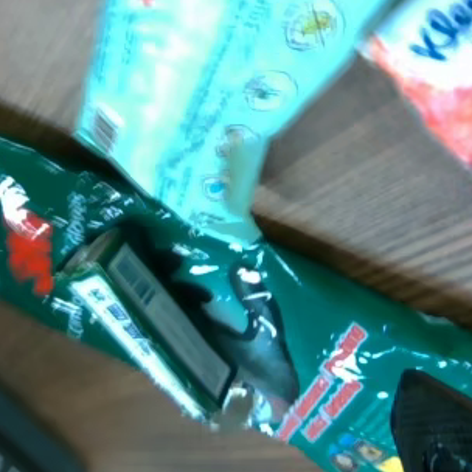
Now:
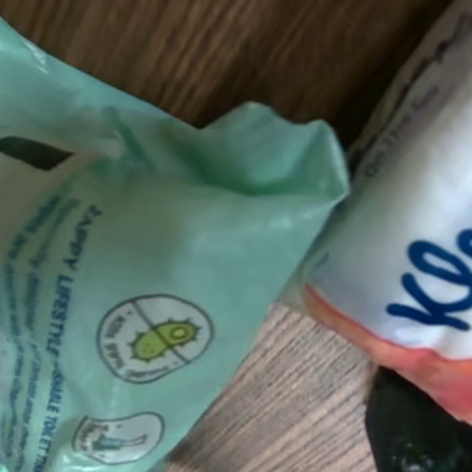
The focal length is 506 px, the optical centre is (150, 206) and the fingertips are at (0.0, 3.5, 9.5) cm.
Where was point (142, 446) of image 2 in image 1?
[278, 98]
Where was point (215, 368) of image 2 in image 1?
[333, 53]
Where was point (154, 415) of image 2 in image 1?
[291, 79]
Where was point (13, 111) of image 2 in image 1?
out of view
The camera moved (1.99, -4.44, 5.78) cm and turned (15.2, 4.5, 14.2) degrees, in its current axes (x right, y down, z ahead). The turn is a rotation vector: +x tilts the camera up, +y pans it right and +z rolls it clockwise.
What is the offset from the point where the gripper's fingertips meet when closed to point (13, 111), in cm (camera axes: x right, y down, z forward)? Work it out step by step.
Match in image 1: out of view, so can't triangulate
Depth by eye ≈ 7.9 cm
Right of the camera = (x − centre x) × depth / focal length = (13 − 150) × 7.9 / 506 = -2.1 cm
Down from the camera = (y − centre y) × depth / focal length = (111 − 206) × 7.9 / 506 = -1.5 cm
From the fingertips = (right, down, depth) − fingertips = (-2.1, -1.5, 7.9) − (0.0, 3.5, 9.5) = (-2.1, -5.0, -1.6) cm
Between the fingers? no
